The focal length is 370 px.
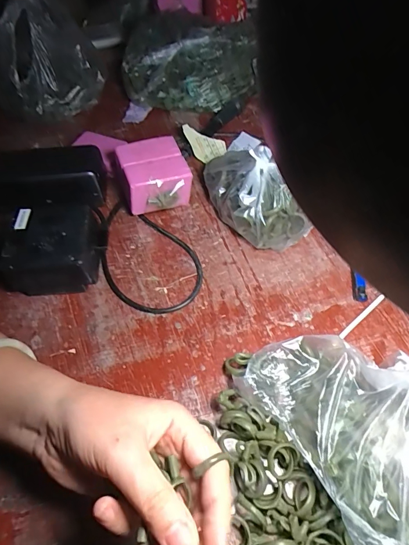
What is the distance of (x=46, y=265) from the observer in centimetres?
33.1

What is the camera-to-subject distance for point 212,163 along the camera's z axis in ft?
1.36

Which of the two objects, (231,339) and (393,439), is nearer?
(393,439)

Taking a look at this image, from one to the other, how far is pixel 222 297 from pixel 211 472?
172 millimetres

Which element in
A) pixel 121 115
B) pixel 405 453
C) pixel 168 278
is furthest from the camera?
pixel 121 115

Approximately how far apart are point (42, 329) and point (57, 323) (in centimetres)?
1.5

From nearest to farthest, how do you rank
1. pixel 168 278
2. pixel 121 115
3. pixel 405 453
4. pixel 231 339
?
pixel 405 453 < pixel 231 339 < pixel 168 278 < pixel 121 115

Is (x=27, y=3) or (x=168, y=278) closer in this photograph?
(x=168, y=278)

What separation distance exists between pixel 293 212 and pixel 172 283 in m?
0.14

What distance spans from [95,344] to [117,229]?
0.444ft

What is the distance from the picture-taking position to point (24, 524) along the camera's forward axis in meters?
0.27

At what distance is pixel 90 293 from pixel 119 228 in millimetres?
85

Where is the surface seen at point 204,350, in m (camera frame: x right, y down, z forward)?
(0.000, 0.070, 0.336)

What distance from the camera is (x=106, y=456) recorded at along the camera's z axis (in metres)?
0.20

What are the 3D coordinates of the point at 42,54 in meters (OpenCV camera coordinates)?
(-0.204, -0.274, 0.459)

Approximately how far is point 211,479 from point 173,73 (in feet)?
1.58

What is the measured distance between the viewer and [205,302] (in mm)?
361

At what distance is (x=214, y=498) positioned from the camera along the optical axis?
0.683 feet

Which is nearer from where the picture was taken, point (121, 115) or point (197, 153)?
point (197, 153)

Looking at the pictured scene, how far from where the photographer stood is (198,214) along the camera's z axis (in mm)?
423

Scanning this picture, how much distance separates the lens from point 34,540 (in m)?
0.26

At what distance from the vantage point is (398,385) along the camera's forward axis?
25.1 cm

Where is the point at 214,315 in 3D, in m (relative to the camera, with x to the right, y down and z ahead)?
(0.010, 0.041, 0.354)
